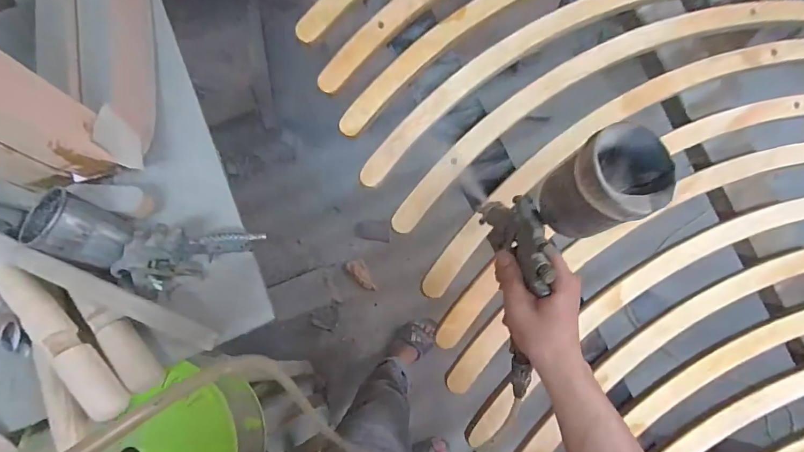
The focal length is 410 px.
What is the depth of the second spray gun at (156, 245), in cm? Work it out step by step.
Edges: (38, 201), (251, 250)
Actual size ~ 29.5 cm
Size in the image = sqrt((251 - 38)**2 + (250 - 201)**2) = 219 px
Depth = focal length * actual size / size in the image = 410 * 29.5 / 219 = 55.2 cm
